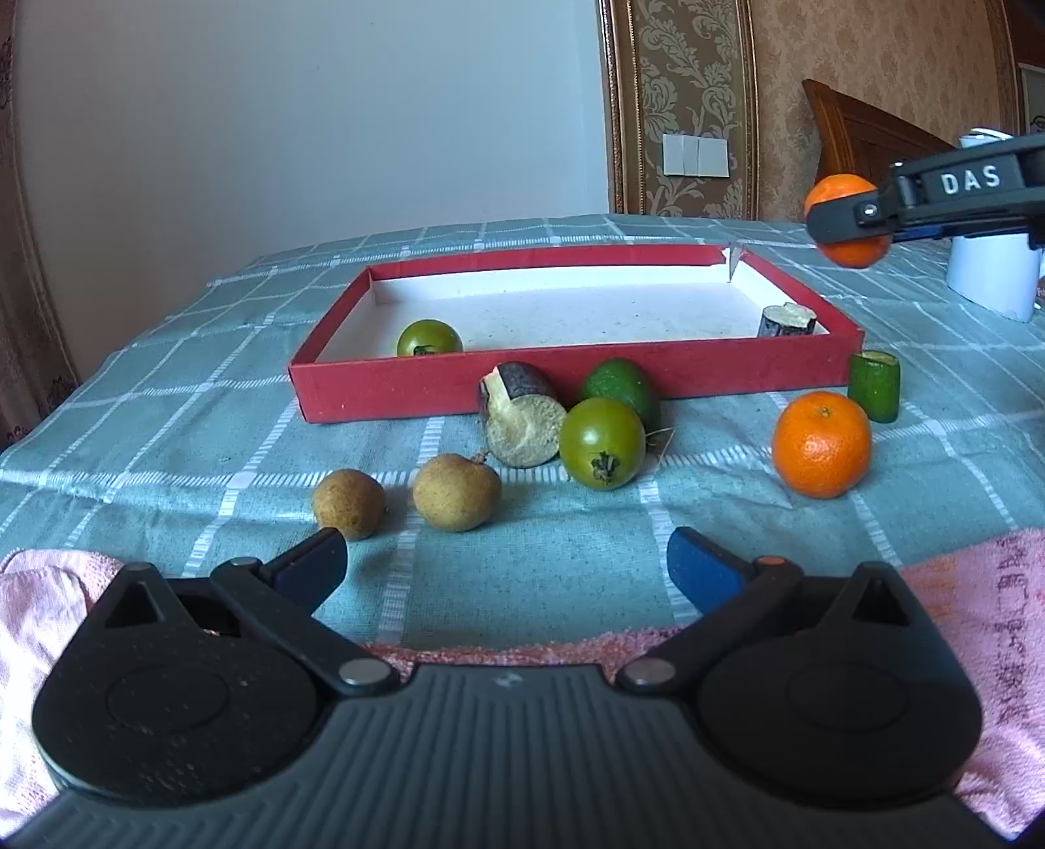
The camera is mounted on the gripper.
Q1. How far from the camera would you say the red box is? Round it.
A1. It's 39 centimetres away.

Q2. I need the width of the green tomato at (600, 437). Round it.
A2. Approximately 3 centimetres.

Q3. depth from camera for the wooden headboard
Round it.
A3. 92 centimetres.

